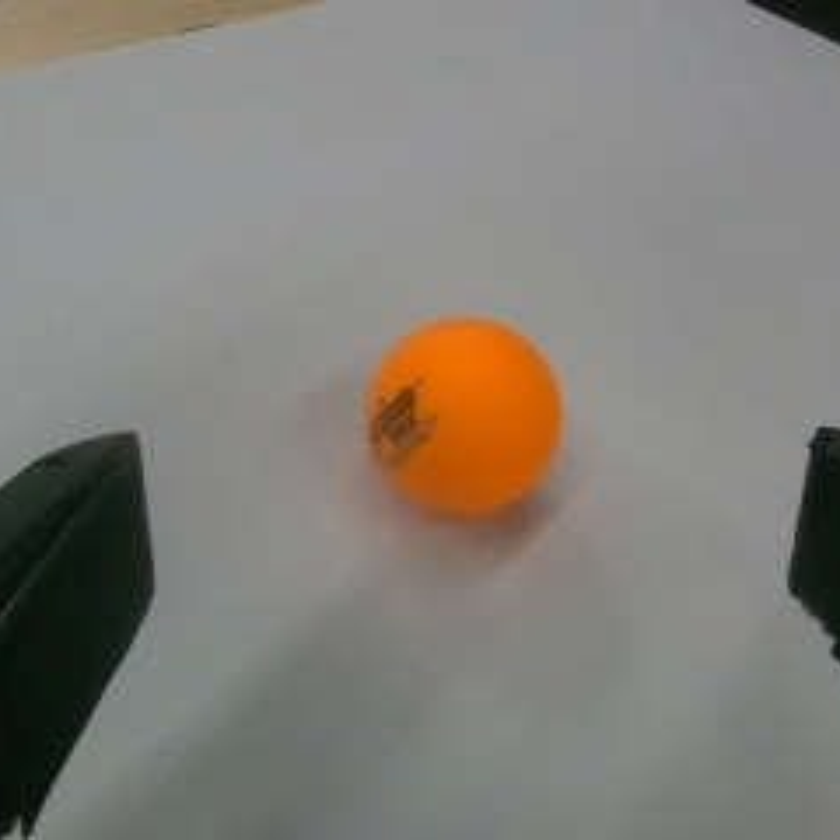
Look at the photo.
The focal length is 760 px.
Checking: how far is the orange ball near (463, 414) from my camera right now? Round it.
It's 14 centimetres away.
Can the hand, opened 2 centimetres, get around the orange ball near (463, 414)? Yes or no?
No.
